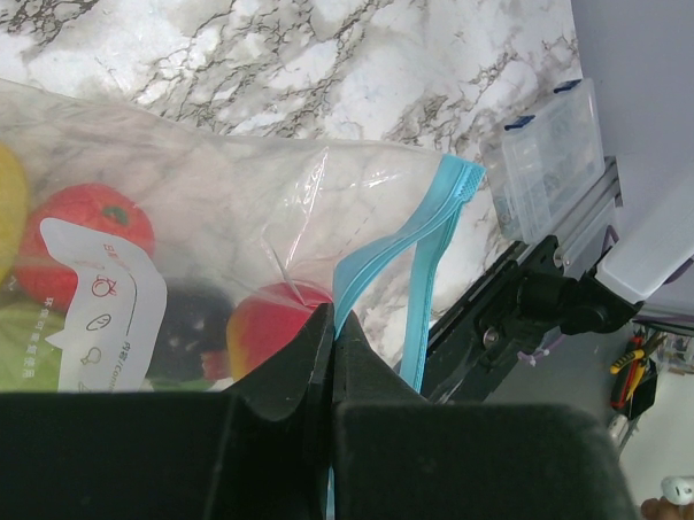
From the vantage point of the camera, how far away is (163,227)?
307mm

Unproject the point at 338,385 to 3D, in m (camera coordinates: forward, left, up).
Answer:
(0.084, 0.002, -0.023)

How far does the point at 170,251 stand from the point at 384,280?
20.5 cm

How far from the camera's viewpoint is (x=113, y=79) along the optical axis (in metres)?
0.278

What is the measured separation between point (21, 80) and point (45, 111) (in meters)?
0.018

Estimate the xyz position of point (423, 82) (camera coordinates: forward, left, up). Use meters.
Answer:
(0.443, -0.075, 0.176)

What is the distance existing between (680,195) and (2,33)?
0.494m

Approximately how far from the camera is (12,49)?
0.247 m

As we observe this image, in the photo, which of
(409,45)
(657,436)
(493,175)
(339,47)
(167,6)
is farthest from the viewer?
(657,436)

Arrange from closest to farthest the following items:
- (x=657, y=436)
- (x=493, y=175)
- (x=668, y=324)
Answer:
1. (x=493, y=175)
2. (x=668, y=324)
3. (x=657, y=436)

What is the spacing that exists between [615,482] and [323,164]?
1.198 feet

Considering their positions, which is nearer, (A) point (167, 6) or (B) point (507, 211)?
(A) point (167, 6)

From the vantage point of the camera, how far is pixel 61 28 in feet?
0.851

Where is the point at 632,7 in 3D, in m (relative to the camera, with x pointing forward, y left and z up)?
(0.581, -0.374, 0.331)

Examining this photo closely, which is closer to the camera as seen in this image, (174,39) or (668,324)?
(174,39)

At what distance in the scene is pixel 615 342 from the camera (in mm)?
813

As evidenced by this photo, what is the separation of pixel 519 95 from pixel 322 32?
29.6 centimetres

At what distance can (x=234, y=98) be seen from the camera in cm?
32.7

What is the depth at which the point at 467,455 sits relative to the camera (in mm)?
30

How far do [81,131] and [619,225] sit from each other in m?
0.807

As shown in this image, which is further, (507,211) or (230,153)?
(507,211)

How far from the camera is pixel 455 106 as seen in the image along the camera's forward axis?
477mm

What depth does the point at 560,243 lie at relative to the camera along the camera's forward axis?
2.129 feet
